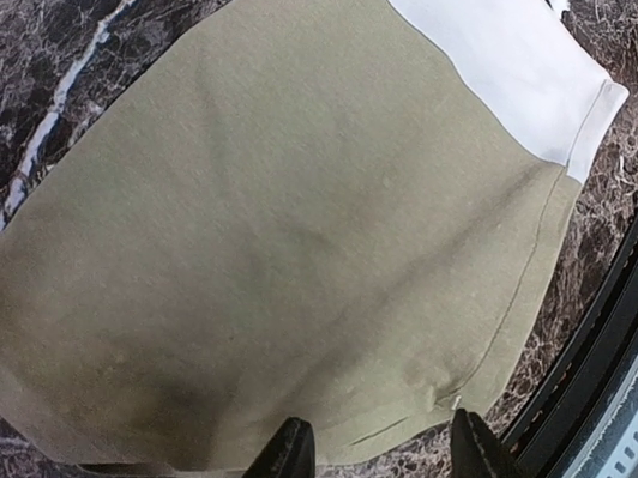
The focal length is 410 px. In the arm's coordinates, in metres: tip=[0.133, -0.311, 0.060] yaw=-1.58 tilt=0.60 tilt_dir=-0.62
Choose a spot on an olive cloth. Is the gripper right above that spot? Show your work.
Olive cloth: at (307, 225)
Going straight down, the gripper lands at: (332, 378)
Gap right in the image ≈ -0.008 m
Gap up in the image ≈ 0.055 m
Image right, in the arm's axes = (cos(yaw), sin(yaw)) = (cos(-1.58), sin(-1.58)) = (-0.009, -1.000)
Image up, in the arm's axes = (-sin(yaw), cos(yaw)) = (1.000, -0.009)
Move = gap right * image right + gap up * image up = -0.008 * (-0.009, -1.000) + 0.055 * (1.000, -0.009) = (0.055, 0.008) m
Target = tip + move = (0.133, -0.311) + (0.055, 0.008) = (0.188, -0.303) m
Distance to move = sqrt(0.055^2 + 0.008^2) = 0.056 m
Lined up (within 0.02 m)? 0.056 >= 0.02, so no
